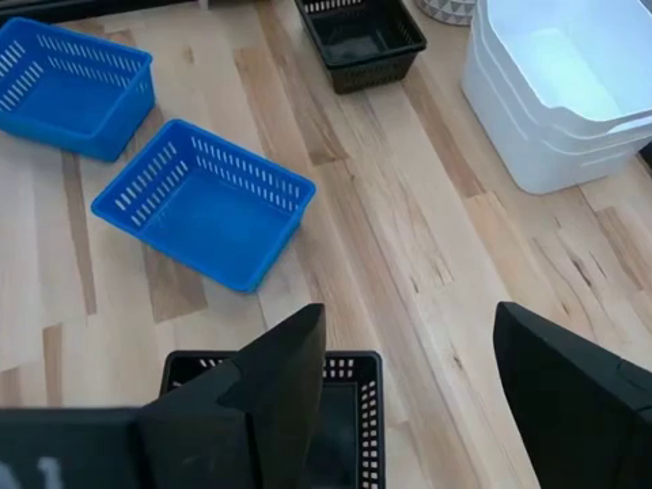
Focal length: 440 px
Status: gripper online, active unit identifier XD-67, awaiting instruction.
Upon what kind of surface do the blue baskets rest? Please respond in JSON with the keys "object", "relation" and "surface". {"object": "blue baskets", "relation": "on", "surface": "wooden surface"}
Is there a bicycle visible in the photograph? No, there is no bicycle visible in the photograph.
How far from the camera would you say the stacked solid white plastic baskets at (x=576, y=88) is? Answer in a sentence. Along the camera's viewing axis, the stacked solid white plastic baskets at (x=576, y=88) is 44.9 cm out.
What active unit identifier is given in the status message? XD-67
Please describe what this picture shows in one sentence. The picture shows a light wooden surface holding blue and black plastic baskets and a stack of white plastic containers, with dark gripper fingers visible at the lower edge.
